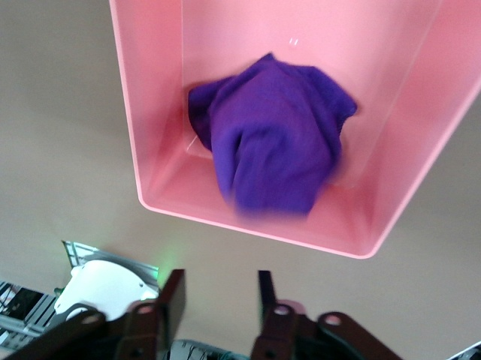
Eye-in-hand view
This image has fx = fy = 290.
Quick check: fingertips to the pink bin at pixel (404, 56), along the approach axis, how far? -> The pink bin at pixel (404, 56) is 119 millimetres ahead.
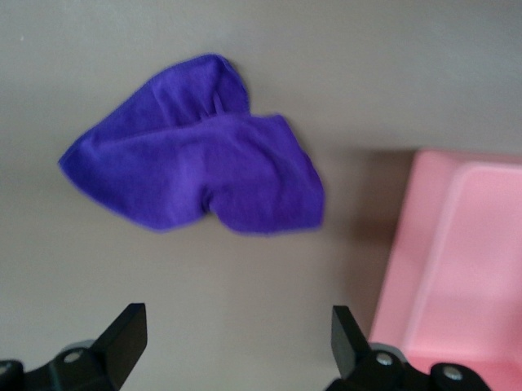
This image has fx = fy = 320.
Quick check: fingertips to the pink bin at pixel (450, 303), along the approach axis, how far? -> The pink bin at pixel (450, 303) is 246 millimetres ahead.
